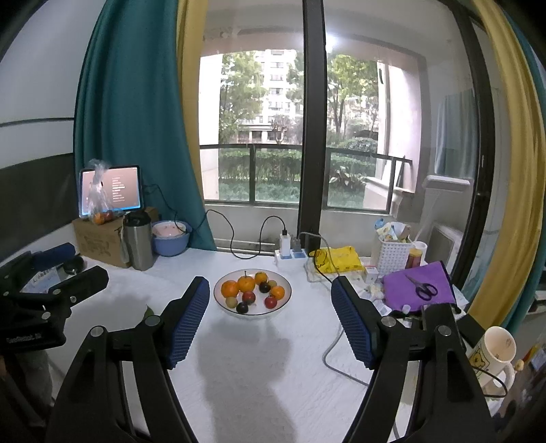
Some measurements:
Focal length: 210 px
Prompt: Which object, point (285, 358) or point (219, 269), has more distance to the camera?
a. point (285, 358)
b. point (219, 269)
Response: b

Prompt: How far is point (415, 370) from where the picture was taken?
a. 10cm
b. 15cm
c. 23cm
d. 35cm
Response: c

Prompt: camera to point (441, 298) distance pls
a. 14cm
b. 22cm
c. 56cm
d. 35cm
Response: d

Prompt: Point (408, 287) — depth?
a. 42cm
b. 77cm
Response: a

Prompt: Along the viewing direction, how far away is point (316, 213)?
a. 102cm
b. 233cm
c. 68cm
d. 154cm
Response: c

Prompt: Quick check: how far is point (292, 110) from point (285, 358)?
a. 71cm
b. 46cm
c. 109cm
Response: a

